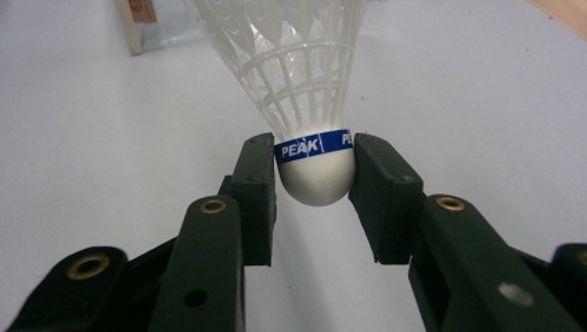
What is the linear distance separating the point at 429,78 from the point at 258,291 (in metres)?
0.204

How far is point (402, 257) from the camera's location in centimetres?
8.3

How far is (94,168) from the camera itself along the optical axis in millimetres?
209

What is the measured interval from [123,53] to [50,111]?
7.8 cm

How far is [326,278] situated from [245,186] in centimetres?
11.2

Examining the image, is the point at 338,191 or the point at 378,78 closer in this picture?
the point at 338,191

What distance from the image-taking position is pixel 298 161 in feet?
0.303

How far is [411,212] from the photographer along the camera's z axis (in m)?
0.078

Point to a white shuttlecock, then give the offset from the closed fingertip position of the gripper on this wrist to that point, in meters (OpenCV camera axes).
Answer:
(312, 83), offset (-0.003, -0.030, -0.026)

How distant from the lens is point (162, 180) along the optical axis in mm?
202

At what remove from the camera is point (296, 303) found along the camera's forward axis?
161 mm

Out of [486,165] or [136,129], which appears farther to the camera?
[136,129]

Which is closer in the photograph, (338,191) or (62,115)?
(338,191)

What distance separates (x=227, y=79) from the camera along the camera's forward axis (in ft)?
0.814

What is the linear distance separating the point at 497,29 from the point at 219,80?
0.249 metres

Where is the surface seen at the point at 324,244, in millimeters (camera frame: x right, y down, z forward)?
(19, 46, 177)

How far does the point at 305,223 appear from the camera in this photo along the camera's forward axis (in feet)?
0.603

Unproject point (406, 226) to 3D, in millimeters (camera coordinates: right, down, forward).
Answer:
(30, 16, 79)
